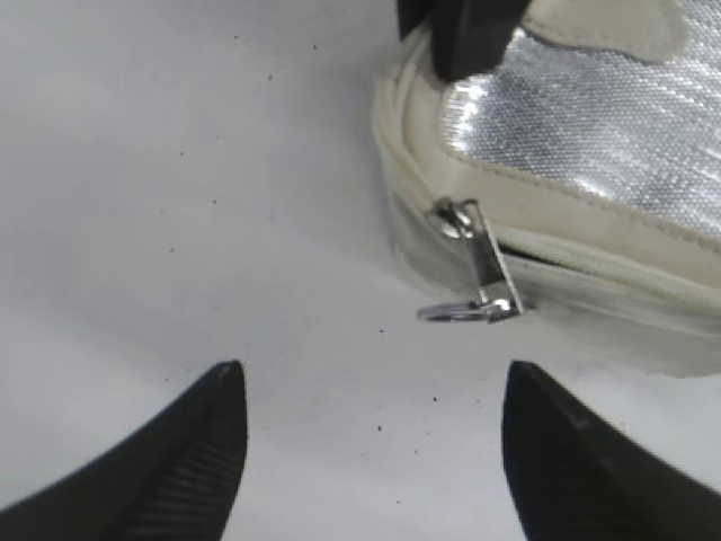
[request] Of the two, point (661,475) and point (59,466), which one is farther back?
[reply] point (59,466)
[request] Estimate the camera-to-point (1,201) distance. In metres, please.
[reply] 0.286
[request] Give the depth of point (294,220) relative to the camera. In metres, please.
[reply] 0.275
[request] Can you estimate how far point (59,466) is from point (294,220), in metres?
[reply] 0.159
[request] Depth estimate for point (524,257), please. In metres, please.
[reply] 0.128
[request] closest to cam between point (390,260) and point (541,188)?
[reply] point (541,188)
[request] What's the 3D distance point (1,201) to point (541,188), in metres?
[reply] 0.275
